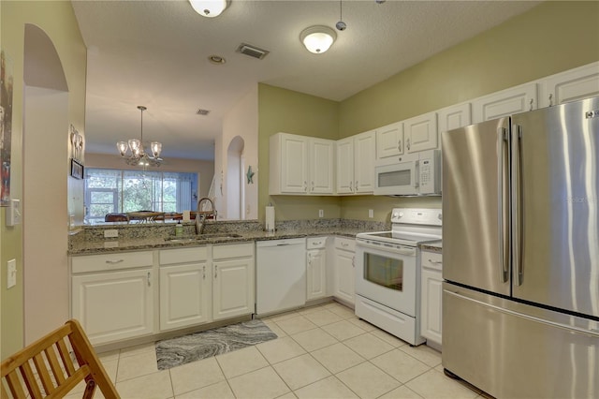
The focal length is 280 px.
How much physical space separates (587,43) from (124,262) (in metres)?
3.92

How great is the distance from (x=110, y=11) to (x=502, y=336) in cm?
376

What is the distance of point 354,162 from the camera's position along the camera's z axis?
363 centimetres

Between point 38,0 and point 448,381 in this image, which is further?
point 448,381

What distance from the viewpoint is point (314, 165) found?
3760 mm

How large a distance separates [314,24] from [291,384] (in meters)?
2.90

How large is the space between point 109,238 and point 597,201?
3602 millimetres

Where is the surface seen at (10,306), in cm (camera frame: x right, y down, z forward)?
(-125, 46, 122)

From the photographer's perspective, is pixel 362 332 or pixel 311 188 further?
pixel 311 188

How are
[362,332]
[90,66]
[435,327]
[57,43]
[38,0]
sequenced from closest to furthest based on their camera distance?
[38,0], [57,43], [435,327], [362,332], [90,66]

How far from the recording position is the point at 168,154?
29.1 ft

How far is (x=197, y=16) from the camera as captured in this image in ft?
7.91

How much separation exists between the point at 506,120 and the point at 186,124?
17.9ft

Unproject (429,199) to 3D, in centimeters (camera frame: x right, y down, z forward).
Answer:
(138, 0, 302)

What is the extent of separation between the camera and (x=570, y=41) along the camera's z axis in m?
2.13

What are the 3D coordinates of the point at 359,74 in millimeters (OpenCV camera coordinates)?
(740, -1532, 3473)

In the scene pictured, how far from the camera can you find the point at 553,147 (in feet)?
5.06

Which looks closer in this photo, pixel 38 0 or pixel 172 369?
pixel 38 0

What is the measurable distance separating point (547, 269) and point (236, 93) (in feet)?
12.8

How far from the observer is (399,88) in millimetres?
3436

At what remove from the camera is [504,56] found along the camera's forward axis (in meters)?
2.49

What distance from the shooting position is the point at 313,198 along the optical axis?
4117mm

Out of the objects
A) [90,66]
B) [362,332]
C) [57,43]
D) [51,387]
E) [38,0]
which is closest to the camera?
[51,387]
